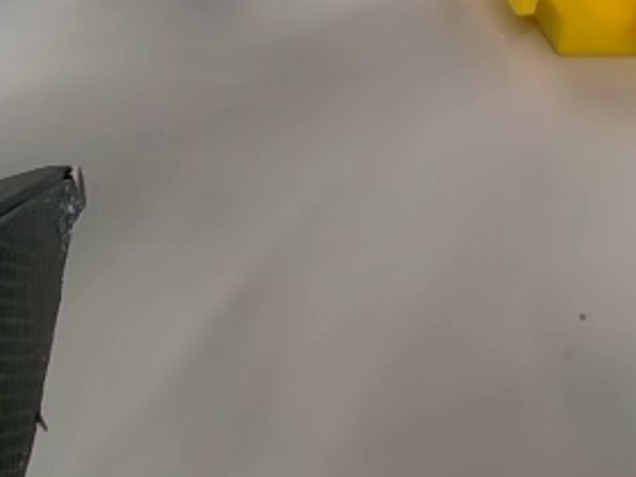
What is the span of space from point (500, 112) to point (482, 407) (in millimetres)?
139

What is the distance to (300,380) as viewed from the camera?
214 millimetres

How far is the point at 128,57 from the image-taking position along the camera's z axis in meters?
0.337

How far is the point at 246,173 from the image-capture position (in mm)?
279

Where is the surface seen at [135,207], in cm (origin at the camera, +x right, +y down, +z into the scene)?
(-5.3, -0.9, 26.3)

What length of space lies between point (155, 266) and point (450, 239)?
83 mm

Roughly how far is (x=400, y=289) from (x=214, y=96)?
11.5 centimetres

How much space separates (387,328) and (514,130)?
11.1cm

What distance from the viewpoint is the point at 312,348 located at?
222 millimetres

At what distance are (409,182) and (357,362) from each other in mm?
78

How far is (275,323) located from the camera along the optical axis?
0.750 feet

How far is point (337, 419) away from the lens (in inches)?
8.10

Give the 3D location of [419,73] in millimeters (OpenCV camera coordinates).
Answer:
(39, -63, 336)

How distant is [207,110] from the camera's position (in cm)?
30.9

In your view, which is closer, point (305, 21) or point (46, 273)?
point (46, 273)

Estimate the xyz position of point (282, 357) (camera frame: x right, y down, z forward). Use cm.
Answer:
(-0.8, 2.8, 21.9)

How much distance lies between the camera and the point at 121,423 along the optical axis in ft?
0.666

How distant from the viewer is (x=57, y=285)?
3.81 inches

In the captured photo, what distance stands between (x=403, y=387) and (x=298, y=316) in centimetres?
3.3

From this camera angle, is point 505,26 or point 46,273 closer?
point 46,273
